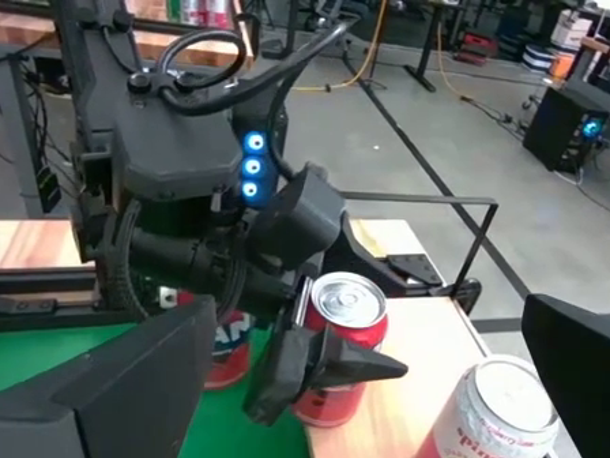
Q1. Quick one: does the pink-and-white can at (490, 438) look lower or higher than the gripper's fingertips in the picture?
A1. Lower

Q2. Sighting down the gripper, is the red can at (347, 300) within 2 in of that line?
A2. No

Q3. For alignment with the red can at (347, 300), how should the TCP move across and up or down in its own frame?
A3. Left by 0.4 cm, down by 10.3 cm

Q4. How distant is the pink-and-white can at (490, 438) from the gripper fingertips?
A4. 19.4 cm

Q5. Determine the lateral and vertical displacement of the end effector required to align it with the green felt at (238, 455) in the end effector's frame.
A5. Left by 9.5 cm, down by 24.3 cm

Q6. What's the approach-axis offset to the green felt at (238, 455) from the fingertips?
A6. 18.8 cm

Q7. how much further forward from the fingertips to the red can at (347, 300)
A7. 20.3 cm

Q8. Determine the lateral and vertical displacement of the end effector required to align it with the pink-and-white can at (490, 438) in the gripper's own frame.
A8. Right by 7.8 cm, down by 14.2 cm

